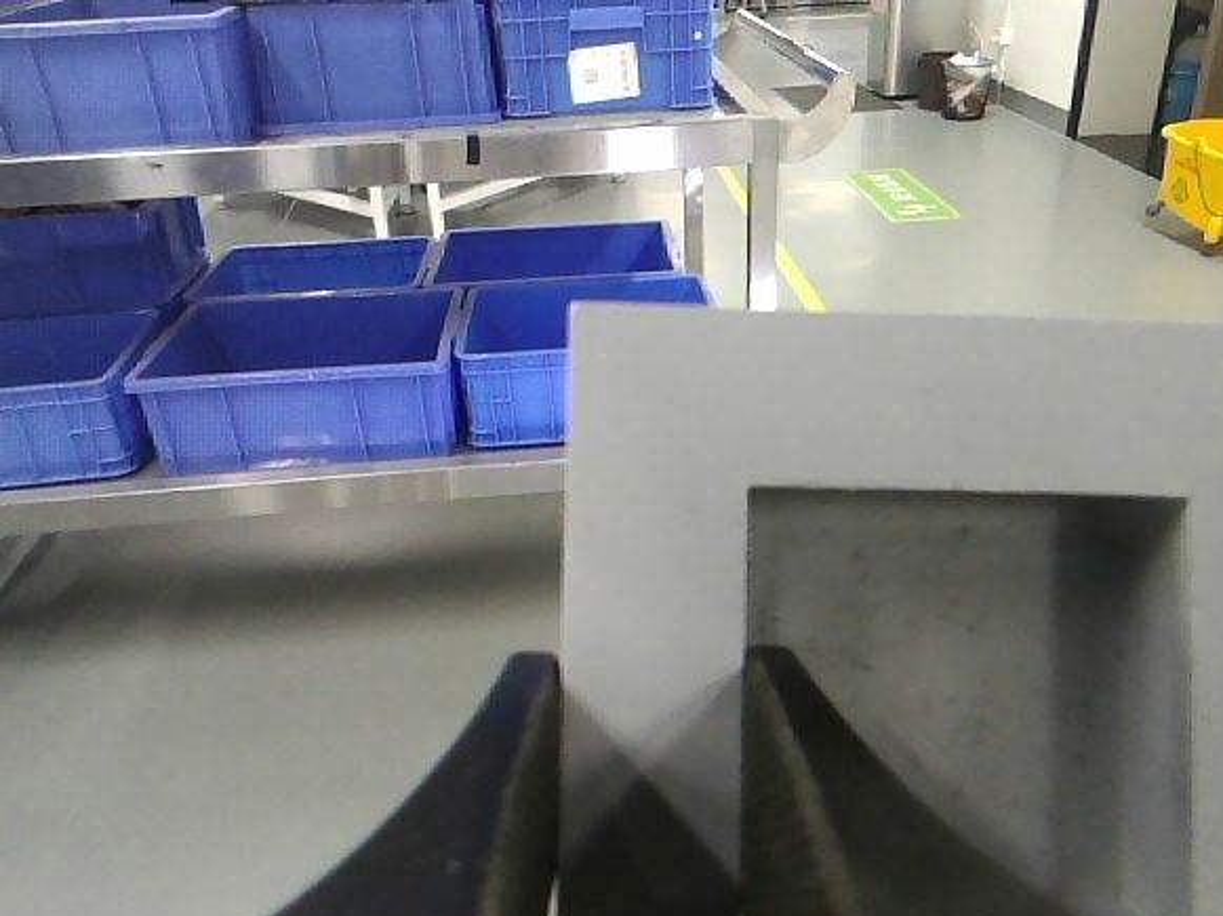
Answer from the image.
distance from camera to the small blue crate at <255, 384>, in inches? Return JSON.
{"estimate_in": 59.6}
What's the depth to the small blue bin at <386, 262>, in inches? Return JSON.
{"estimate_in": 81.2}
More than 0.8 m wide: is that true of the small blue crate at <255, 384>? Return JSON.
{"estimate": false}
